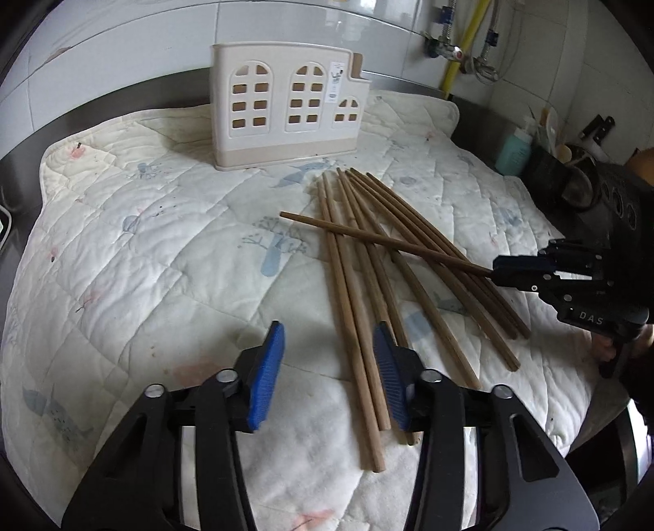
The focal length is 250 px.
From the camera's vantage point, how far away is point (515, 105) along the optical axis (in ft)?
1.325

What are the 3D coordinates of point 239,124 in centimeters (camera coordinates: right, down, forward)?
(-9.3, -14.3, 21.8)

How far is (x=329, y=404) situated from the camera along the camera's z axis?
0.371ft

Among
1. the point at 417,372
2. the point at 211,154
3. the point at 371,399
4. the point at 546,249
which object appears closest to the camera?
the point at 417,372

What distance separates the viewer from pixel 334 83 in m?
0.226

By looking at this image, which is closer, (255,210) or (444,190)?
(255,210)

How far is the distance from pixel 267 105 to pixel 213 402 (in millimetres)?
254

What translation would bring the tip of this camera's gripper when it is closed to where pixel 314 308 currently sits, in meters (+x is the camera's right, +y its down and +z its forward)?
(-0.009, -0.008, 0.020)

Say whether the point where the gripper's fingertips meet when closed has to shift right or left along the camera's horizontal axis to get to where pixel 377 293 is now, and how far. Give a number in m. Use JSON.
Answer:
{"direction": "right", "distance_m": 0.031}

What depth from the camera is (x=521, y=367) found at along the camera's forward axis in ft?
0.443

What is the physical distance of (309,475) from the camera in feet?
0.283

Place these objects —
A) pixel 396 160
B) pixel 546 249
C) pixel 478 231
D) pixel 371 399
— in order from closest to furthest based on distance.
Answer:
pixel 371 399, pixel 546 249, pixel 478 231, pixel 396 160

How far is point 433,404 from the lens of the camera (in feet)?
0.199

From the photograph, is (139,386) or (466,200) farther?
(466,200)

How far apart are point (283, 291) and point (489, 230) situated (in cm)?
23.8

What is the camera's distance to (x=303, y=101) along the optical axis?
228mm

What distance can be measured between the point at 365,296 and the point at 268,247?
0.077 meters

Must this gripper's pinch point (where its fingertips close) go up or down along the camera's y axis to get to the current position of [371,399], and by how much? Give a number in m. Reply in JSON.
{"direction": "down", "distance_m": 0.035}

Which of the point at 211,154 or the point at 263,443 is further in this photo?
the point at 211,154

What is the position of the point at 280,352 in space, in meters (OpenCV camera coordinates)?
(-0.023, 0.041, 0.111)

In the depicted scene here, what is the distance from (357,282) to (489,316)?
0.109 m

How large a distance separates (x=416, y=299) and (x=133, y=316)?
189 millimetres

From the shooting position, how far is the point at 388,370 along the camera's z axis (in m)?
0.087

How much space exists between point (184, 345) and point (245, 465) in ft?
0.238

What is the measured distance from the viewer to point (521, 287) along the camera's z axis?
15.5 centimetres

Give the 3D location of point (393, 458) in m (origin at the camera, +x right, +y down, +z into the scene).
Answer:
(0.032, 0.097, 0.096)

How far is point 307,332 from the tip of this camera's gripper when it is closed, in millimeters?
16
